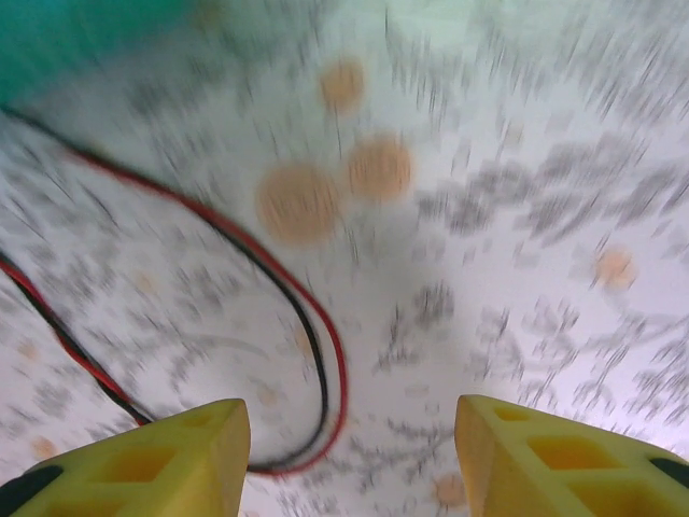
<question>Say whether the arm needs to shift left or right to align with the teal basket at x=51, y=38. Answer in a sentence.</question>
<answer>The answer is left.</answer>
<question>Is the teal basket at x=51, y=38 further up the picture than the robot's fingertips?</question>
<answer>Yes.</answer>
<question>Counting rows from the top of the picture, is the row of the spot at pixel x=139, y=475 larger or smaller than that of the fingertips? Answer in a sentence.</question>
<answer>The row number is larger for the spot at pixel x=139, y=475.</answer>
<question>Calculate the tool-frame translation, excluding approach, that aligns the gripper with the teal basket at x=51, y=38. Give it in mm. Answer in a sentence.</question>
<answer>It's 141 mm left and 83 mm up in the gripper's frame.</answer>
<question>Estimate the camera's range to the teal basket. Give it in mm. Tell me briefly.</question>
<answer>Somewhere near 198 mm.</answer>
